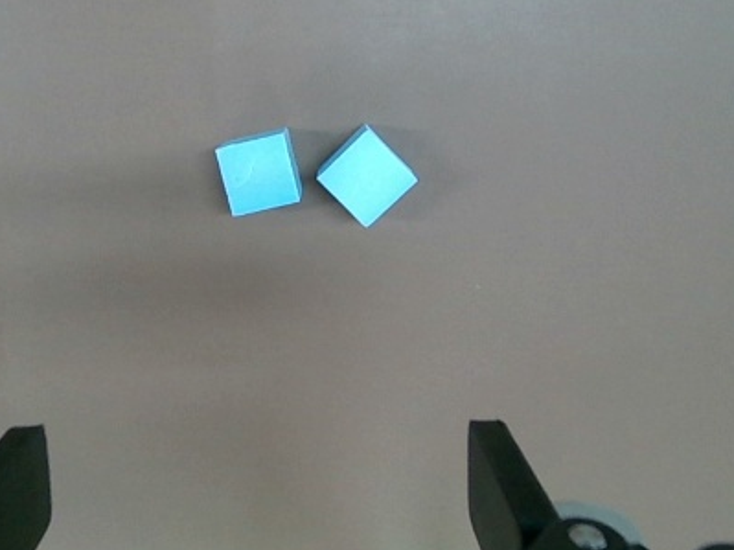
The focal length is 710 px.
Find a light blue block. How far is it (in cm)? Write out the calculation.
Position in the image: (365, 173)
Endpoints: (340, 150), (392, 204)
Apparent span = sqrt((392 - 340)^2 + (204 - 150)^2) = 75 px
True span: about 6.4 cm
Distance = focal length * true span / apparent span = 710 * 6.4 / 75 = 60.6 cm
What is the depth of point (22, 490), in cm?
13.5
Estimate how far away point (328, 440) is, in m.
0.699
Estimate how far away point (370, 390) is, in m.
0.688
